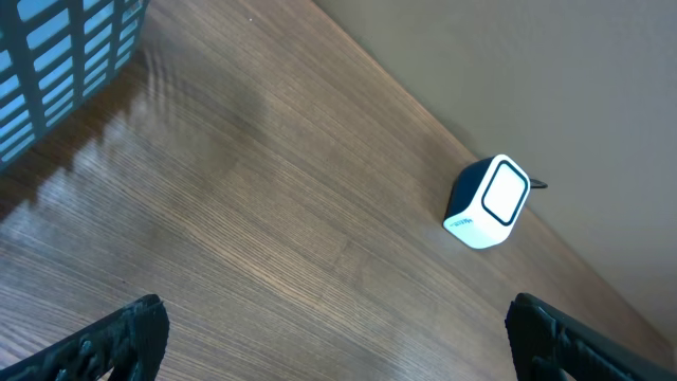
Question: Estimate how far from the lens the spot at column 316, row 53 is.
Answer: 48.3 cm

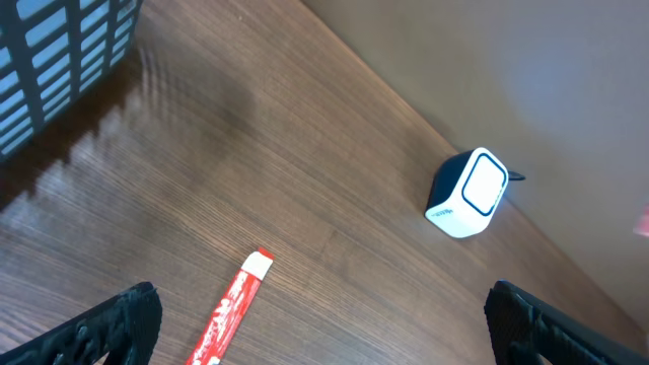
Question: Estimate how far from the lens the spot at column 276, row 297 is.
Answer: 36.5 cm

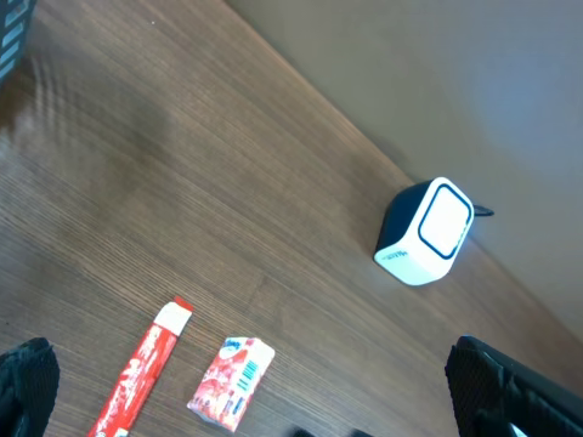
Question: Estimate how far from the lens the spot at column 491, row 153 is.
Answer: 56.0 cm

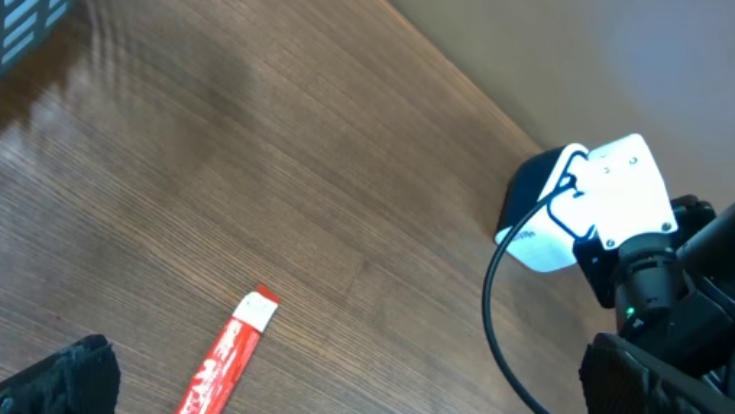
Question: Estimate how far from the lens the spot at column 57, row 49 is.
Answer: 32.8 cm

